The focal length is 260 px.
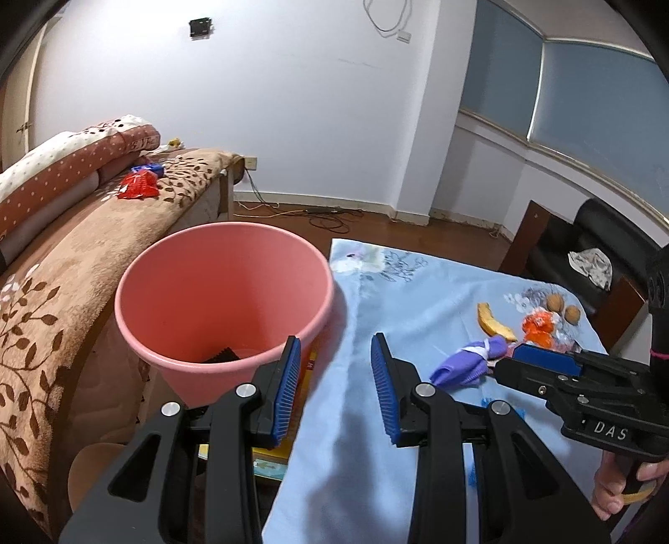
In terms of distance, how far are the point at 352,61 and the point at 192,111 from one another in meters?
1.06

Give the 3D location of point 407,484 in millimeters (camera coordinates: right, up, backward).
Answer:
(51, -147, -132)

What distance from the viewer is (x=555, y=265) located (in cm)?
94.5

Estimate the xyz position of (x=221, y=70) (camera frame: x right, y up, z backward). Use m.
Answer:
(-0.706, 1.279, -1.096)

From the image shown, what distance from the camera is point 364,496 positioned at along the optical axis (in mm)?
123

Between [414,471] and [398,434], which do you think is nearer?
[398,434]

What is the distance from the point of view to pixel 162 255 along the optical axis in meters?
0.26

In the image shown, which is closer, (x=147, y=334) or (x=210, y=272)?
(x=147, y=334)

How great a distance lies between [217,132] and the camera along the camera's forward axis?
53.23 inches

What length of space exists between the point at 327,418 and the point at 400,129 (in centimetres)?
177.8

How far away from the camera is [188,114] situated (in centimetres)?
123.1

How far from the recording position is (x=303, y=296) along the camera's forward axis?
11.67 inches

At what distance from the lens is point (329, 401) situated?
0.588 feet

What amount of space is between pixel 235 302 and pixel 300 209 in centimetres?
141.9

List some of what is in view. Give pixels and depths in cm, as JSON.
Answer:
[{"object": "purple cloth roll", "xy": [468, 364], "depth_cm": 19.9}, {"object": "bench", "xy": [368, 452], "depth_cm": 15.1}, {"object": "pink bucket", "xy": [226, 293], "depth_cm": 34.4}, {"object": "banana peel", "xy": [494, 324], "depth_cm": 27.4}, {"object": "orange wrapper", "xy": [540, 327], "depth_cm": 25.5}]

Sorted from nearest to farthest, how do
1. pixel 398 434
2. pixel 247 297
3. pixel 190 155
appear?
pixel 398 434
pixel 247 297
pixel 190 155

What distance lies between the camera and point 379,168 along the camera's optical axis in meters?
1.66

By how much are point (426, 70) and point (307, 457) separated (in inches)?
72.62
